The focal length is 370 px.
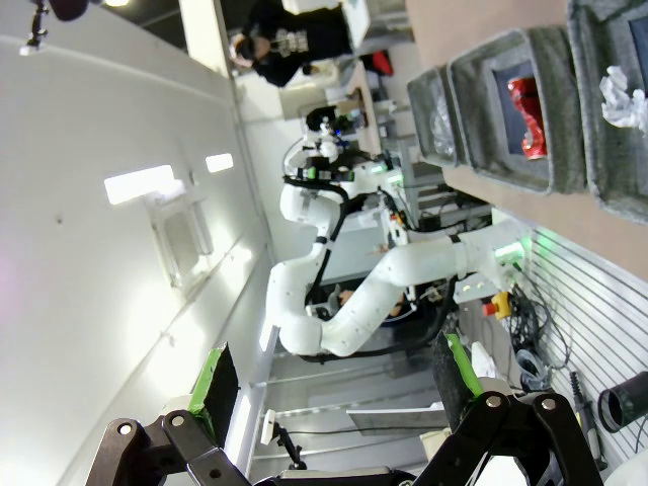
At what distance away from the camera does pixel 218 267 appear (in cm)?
406.5

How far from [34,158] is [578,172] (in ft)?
7.74

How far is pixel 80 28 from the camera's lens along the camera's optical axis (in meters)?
2.11

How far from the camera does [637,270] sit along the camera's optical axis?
32.7cm

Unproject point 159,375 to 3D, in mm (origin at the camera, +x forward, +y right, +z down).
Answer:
(2393, -1161, 892)

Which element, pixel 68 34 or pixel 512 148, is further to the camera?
pixel 68 34

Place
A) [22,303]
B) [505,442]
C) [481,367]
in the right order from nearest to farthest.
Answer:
[505,442], [481,367], [22,303]

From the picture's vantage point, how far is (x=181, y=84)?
4.03 meters

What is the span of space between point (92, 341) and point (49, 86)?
1661mm

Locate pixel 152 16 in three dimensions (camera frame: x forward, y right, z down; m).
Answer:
(4.220, -2.445, -3.403)

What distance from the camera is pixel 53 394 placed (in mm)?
1384

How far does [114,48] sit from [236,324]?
10.517 feet

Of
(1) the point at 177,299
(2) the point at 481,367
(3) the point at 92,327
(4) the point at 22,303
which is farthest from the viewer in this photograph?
(1) the point at 177,299

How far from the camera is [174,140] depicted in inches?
142.07

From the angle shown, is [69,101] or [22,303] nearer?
[22,303]

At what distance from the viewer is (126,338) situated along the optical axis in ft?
7.06

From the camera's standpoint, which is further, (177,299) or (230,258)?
(230,258)

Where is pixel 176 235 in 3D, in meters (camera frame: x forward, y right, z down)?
(3.302, -1.353, -0.148)

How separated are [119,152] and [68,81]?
745 millimetres

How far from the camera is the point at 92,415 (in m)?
1.60

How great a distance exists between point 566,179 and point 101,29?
3.55 metres

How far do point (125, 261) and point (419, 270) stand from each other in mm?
2190

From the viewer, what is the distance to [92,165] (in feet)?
7.19
